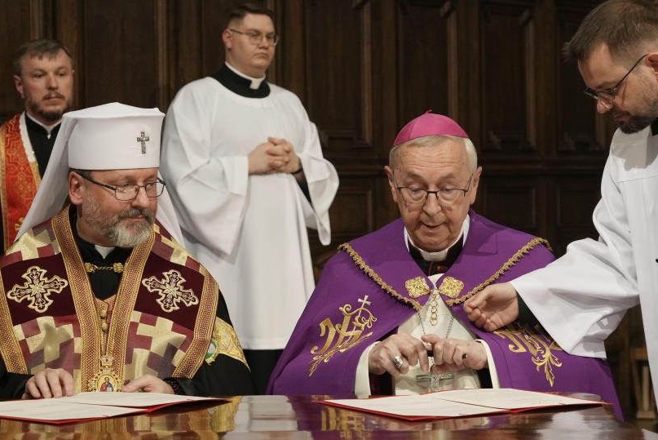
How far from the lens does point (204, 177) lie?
5.83m

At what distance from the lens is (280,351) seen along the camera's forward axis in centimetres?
596

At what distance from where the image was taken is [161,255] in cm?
366

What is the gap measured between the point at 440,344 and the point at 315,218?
10.2 ft

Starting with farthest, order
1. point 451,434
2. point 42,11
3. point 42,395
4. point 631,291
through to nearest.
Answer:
point 42,11 > point 631,291 > point 42,395 > point 451,434

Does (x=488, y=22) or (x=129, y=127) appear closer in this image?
(x=129, y=127)

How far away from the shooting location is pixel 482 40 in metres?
8.73

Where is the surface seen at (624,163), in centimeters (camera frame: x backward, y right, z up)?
(-357, 103, 20)

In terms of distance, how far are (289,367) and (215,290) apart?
0.39 meters

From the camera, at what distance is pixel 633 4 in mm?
3309

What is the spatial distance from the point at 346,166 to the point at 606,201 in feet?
13.7

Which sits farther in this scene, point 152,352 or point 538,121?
point 538,121

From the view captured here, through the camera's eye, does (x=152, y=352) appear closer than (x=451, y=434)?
No

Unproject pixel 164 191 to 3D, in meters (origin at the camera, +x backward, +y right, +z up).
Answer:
(-3.71, -0.59, 0.10)

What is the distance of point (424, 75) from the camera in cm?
839

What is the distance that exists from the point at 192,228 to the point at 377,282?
7.97ft

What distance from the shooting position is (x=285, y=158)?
19.4 ft

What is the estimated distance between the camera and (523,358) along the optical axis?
3.26 metres

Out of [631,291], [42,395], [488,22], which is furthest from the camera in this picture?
[488,22]

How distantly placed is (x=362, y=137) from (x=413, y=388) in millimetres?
4673

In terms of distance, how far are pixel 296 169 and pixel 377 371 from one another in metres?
2.87

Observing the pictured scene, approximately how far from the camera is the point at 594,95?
3.33m

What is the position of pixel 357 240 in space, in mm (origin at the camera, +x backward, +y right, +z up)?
(-3928, 109, -78)
